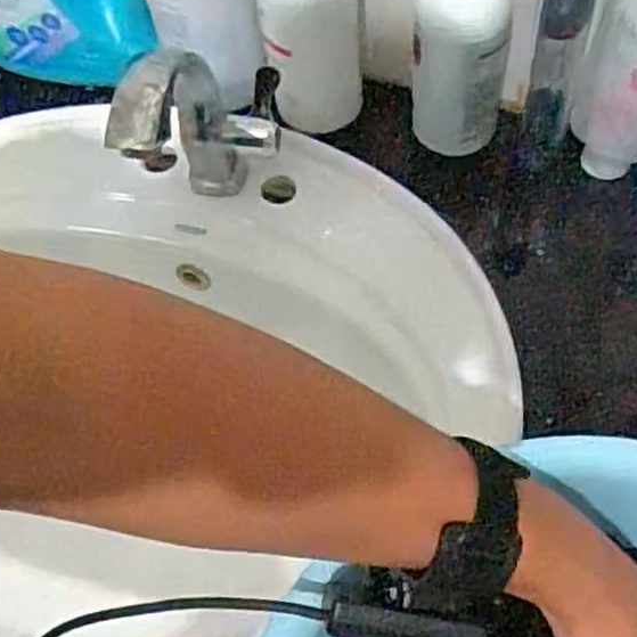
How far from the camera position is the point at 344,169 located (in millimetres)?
613

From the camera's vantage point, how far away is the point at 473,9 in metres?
0.520

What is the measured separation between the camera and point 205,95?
54.7cm

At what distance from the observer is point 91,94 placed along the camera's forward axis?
722 mm

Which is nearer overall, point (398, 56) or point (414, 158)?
point (398, 56)

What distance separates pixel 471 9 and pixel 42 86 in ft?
1.328

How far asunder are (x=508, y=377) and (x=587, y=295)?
0.438ft

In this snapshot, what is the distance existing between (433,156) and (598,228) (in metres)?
0.146

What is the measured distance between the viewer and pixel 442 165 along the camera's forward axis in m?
0.640

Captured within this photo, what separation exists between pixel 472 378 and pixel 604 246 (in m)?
0.174

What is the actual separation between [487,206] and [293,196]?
0.162 m

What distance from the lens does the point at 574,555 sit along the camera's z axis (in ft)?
1.024

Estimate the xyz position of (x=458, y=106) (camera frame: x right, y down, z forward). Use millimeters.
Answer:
(108, -161, 596)

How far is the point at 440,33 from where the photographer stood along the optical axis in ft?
1.814

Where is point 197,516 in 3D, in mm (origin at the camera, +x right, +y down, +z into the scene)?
(-40, 67, 260)

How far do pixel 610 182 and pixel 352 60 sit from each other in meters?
0.220

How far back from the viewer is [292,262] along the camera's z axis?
599mm

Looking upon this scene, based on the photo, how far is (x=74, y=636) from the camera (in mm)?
463

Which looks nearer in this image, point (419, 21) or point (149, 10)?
point (419, 21)

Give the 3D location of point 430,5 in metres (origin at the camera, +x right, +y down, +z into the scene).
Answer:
(0.077, -0.212, 0.535)
